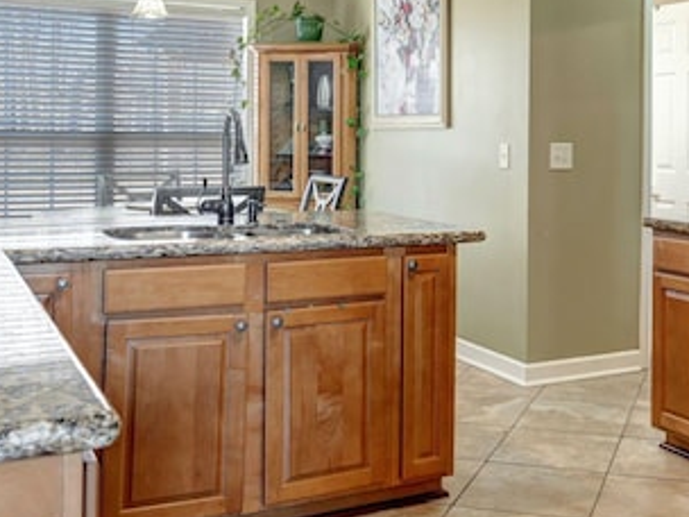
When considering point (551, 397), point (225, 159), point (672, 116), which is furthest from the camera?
point (672, 116)

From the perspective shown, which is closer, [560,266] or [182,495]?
[182,495]

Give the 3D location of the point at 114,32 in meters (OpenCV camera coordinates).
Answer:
(-1.37, -1.36, 6.15)

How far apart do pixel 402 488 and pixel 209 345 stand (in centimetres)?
79

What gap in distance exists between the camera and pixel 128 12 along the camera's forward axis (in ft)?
20.2

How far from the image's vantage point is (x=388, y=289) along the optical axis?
2.94 metres

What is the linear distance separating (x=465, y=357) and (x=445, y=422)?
2.11 metres

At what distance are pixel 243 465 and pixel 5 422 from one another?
1846 mm

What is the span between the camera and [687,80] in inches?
205

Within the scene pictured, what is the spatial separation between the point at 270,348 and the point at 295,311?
0.39 feet

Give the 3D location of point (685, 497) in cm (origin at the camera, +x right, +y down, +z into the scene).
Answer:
(108, 76, 310)

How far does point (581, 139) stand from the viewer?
466 cm

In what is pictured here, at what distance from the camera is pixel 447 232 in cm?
300

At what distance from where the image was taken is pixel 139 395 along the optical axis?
273cm

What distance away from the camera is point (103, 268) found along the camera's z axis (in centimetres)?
268

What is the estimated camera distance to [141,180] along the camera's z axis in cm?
631

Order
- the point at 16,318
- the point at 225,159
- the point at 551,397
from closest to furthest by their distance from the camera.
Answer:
the point at 16,318 → the point at 225,159 → the point at 551,397

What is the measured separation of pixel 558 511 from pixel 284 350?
993mm

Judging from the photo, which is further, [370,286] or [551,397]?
[551,397]

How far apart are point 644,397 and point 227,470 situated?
2.26 meters

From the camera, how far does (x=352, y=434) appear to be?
2.95 m

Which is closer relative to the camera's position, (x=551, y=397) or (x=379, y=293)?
(x=379, y=293)

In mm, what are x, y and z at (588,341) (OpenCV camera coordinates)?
(1181, 404, 4755)
